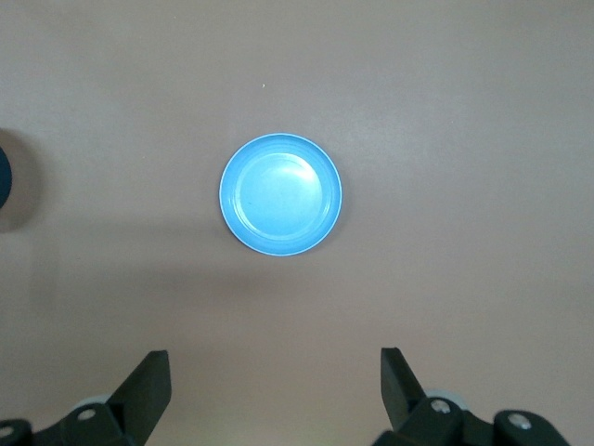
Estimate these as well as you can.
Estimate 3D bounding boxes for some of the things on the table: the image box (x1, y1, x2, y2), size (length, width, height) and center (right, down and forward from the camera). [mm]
blue plate: [219, 134, 342, 256]; [192, 191, 18]; [-27, -45, 592] mm

